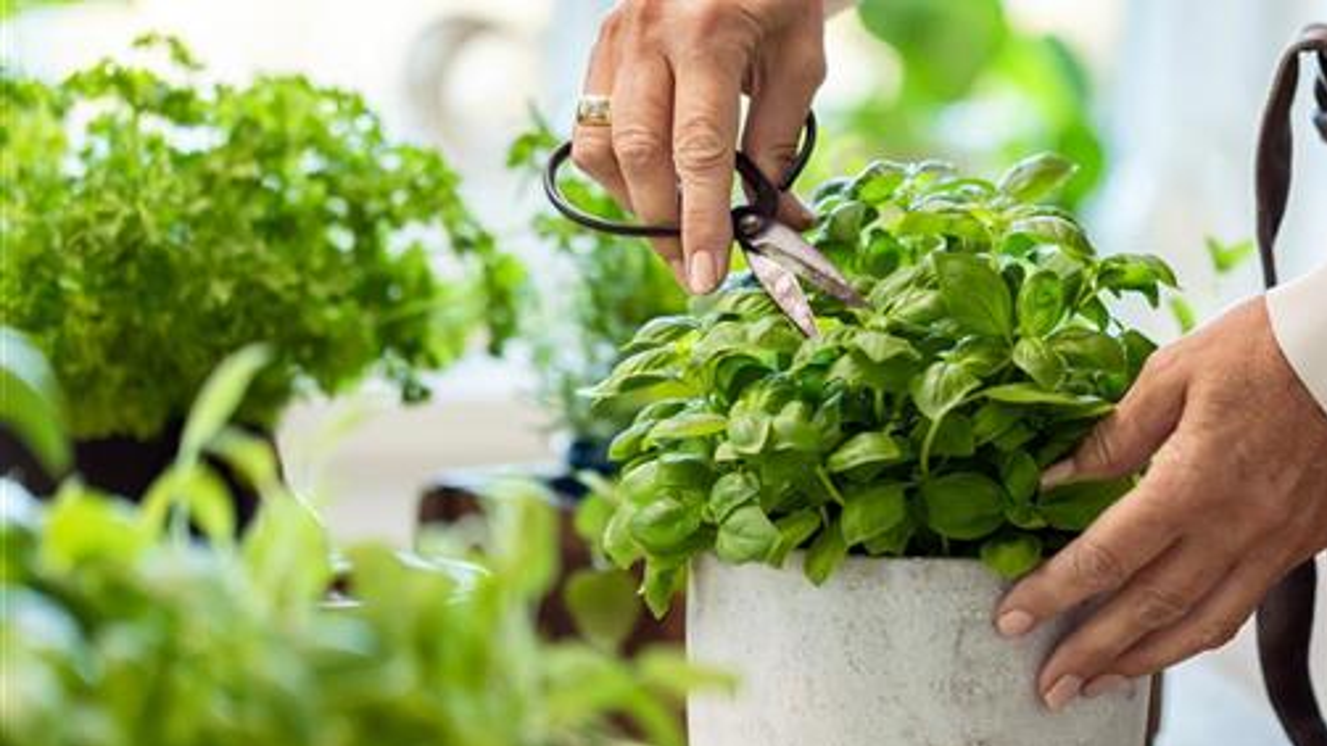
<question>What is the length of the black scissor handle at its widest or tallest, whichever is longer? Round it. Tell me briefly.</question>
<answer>It's 0.1 m long.</answer>
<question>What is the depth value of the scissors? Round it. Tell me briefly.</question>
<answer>1.5 m.</answer>
